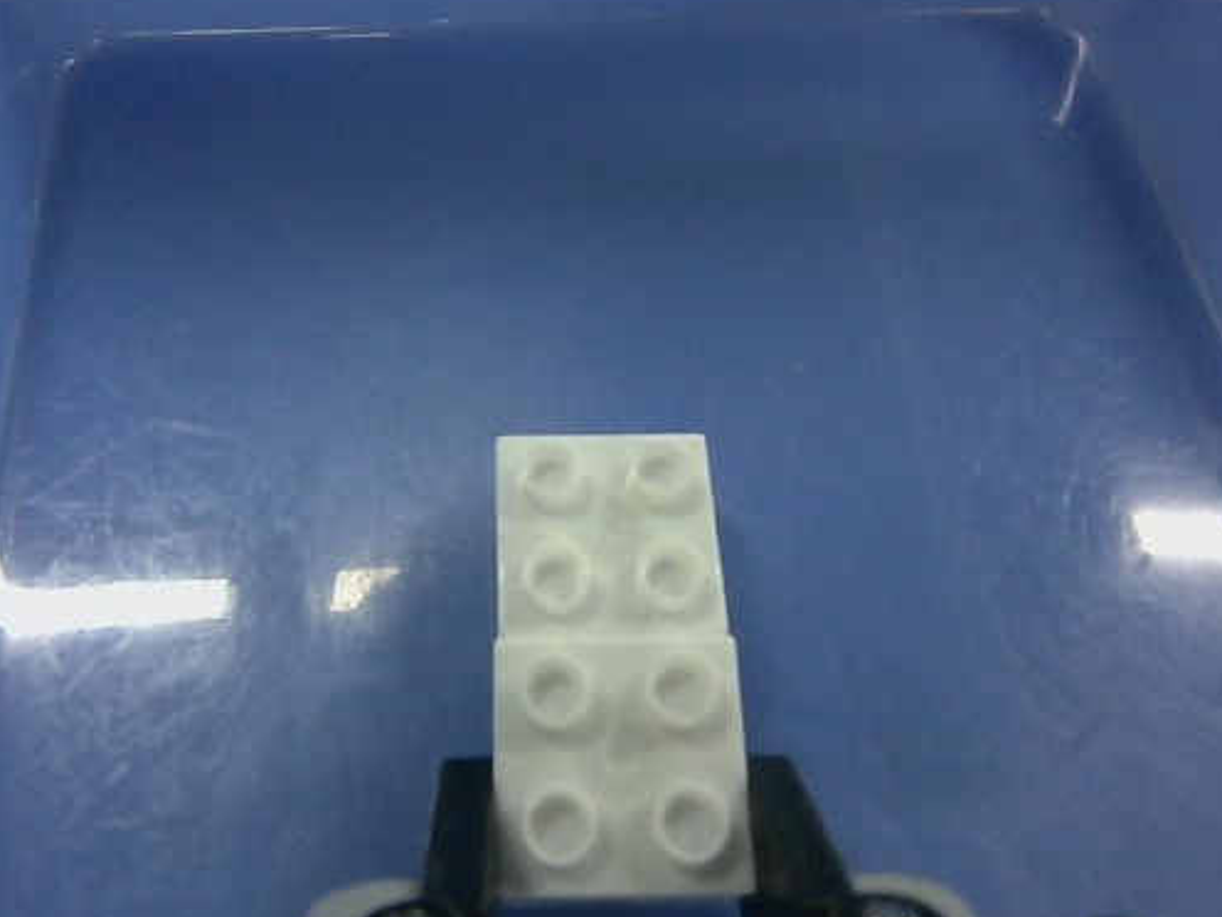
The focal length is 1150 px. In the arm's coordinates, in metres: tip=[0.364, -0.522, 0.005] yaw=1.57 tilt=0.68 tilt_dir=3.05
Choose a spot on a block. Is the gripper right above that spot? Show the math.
Block: at (607, 516)
Spot straight below the gripper: (616, 829)
Offset right in the picture: about -0.001 m
Offset up in the picture: about 0.040 m
Picture right, in the arm's axes = (cos(yaw), sin(yaw)) = (cos(1.57), sin(1.57)) = (0.001, 1.000)
Picture up, in the arm's axes = (-sin(yaw), cos(yaw)) = (-1.000, 0.001)
Move = offset right * picture right + offset up * picture up = -0.001 * (0.001, 1.000) + 0.040 * (-1.000, 0.001) = (-0.040, -0.001) m
Goal = tip + move = (0.364, -0.522) + (-0.040, -0.001) = (0.324, -0.523) m
Distance to move = sqrt((-0.040)^2 + (-0.001)^2) = 0.040 m
Lined up (within 0.02 m)? 0.040 >= 0.02, so no
